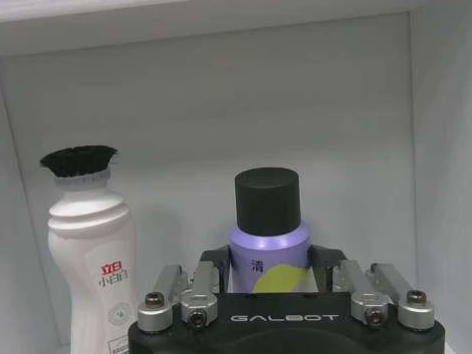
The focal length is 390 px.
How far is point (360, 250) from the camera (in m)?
0.28
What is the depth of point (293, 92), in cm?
25.8
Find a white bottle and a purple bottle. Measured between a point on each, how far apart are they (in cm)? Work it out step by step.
White bottle: at (92, 227), depth ≈ 18.8 cm
Purple bottle: at (268, 237), depth ≈ 20.5 cm
Difference across the image ≈ 8.6 cm
Depth difference = 20.5 - 18.8 = 1.7 cm
Total distance = √(difference across the image² + depth difference²) = √(8.6² + 1.7²) = 8.8 cm
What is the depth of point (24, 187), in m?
0.27
